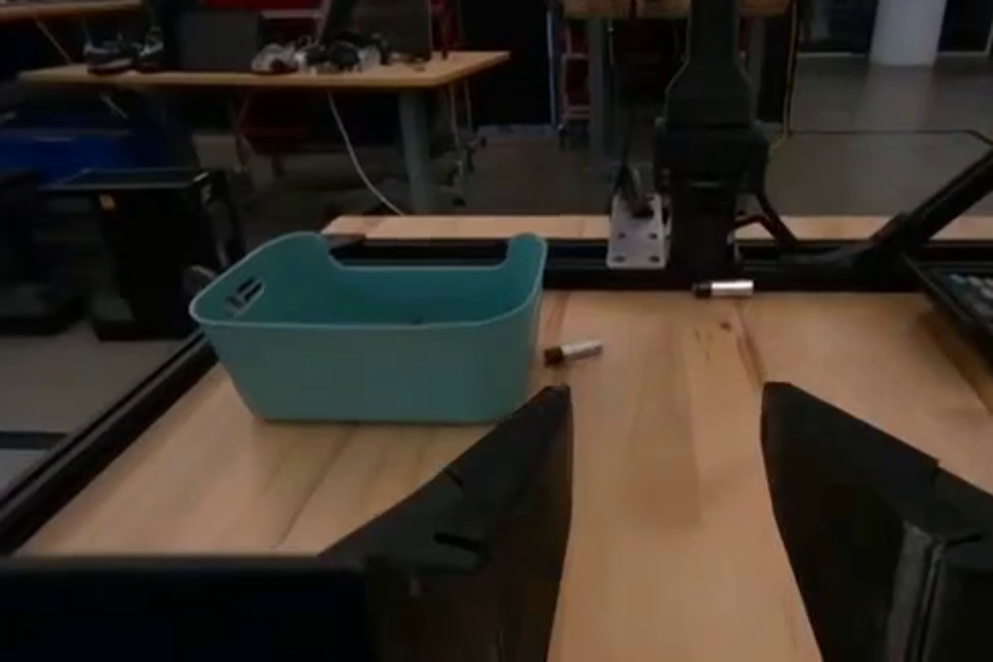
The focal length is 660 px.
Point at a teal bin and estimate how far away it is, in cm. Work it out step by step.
Position in the image: (352, 344)
Edge pixels: (204, 328), (537, 328)
Span in the image = 537 - 204 = 333 px
Physical span ≈ 18.5 cm
Depth = focal length × physical span / span in the image = 660 × 18.5 / 333 = 36.7 cm
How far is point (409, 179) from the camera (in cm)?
268.2
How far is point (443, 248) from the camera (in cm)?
61.1
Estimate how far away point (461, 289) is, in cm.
49.1
